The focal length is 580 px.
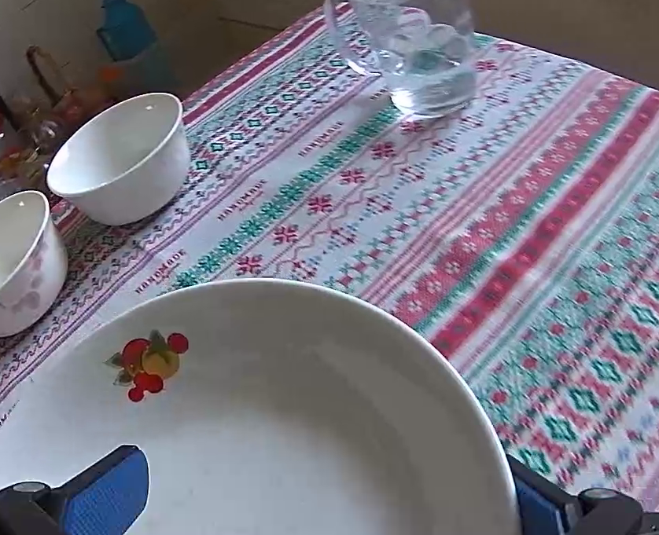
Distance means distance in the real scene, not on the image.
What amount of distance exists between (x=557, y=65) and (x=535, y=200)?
5.50 inches

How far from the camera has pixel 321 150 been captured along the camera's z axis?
39.3 centimetres

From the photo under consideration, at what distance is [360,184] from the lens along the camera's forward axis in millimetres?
359

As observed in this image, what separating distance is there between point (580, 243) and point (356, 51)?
276 millimetres

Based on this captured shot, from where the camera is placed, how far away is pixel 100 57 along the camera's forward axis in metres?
1.696

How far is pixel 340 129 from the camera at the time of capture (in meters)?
0.402

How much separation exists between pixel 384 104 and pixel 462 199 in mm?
122

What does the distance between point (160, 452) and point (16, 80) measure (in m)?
1.787

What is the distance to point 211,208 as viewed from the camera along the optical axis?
0.387 m

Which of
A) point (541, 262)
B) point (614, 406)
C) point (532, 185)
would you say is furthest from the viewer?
point (532, 185)

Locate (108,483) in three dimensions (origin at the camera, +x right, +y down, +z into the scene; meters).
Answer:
(-0.046, 0.044, 0.109)

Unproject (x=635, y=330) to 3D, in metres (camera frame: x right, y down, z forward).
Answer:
(0.141, 0.026, 0.242)

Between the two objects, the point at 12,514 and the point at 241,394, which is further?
the point at 241,394

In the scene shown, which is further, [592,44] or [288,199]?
[592,44]

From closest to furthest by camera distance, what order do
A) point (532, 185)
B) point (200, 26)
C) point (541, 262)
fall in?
1. point (541, 262)
2. point (532, 185)
3. point (200, 26)

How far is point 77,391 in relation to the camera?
0.558ft

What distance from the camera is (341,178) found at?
0.367 m

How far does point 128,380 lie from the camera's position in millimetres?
171

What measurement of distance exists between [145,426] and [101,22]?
1831mm

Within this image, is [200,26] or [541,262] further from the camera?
[200,26]

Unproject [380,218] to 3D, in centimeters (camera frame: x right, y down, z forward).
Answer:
(2.9, -2.8, 33.5)

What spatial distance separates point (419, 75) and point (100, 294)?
25.1 cm

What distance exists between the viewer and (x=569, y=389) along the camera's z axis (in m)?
0.235
